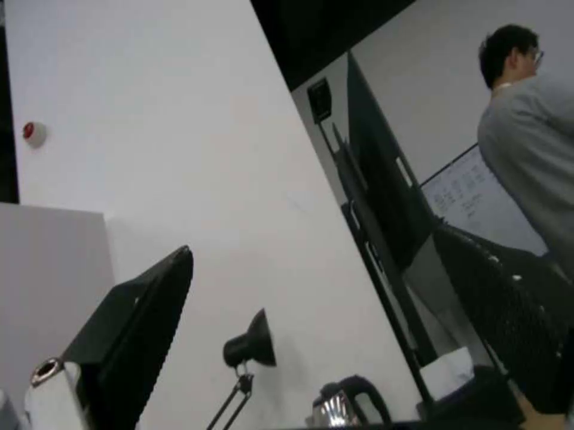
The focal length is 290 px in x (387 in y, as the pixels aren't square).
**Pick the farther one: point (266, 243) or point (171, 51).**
point (171, 51)

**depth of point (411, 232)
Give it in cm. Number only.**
94

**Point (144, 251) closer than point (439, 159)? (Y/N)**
Y.

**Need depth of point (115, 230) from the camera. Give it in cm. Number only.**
120

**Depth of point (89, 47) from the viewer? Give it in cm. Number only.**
150

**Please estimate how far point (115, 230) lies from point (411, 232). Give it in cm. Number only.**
115

